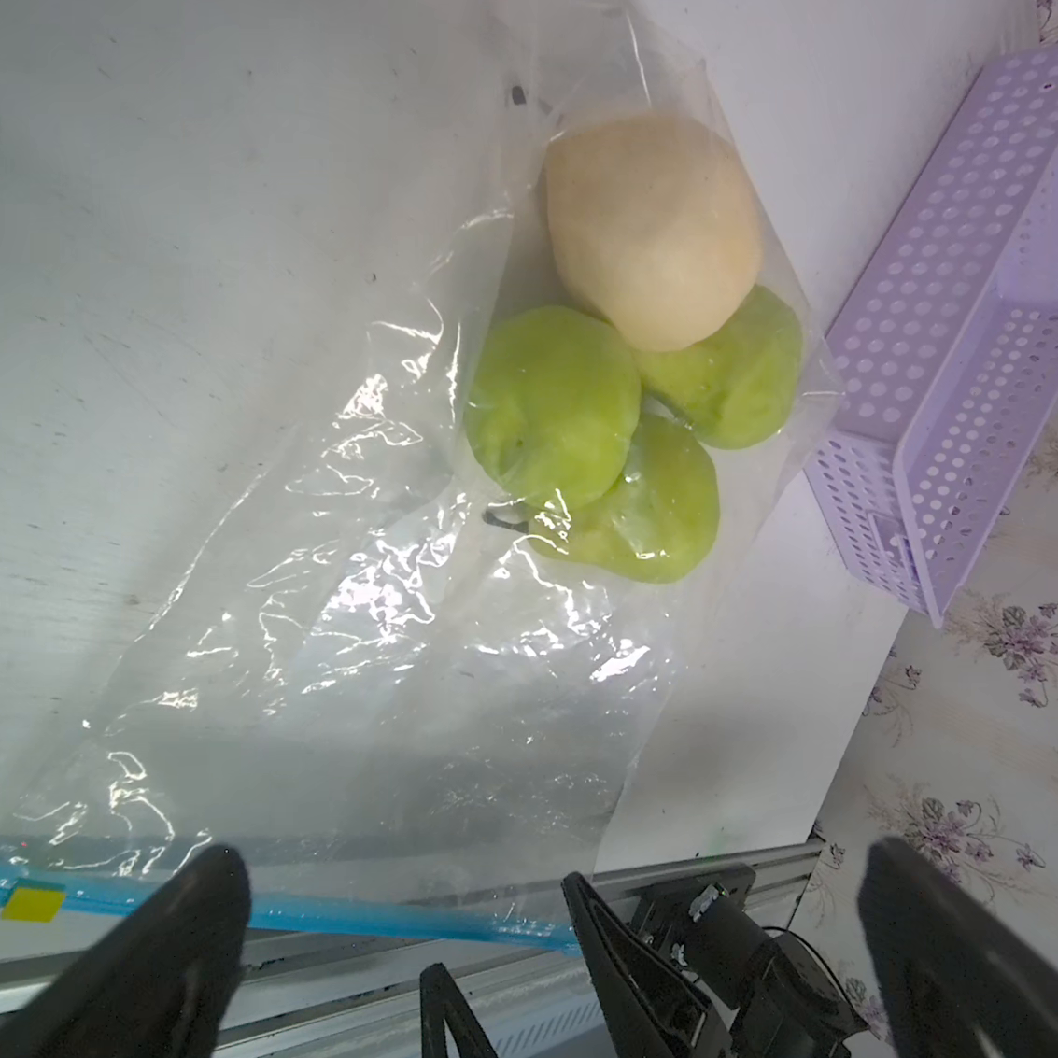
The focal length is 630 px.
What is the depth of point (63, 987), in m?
0.067
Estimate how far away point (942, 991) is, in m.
0.077
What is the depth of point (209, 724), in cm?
22.6
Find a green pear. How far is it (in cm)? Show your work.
Position in the image: (726, 382)
Edges: (674, 410), (802, 340)
Span in pixels = √((802 - 674)² + (410 - 340)²) = 146 px
Physical span ≈ 6.7 cm
Depth = focal length · physical span / span in pixels = 630 · 6.7 / 146 = 28.9 cm
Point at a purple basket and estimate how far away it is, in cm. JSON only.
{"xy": [969, 312], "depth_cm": 36.6}
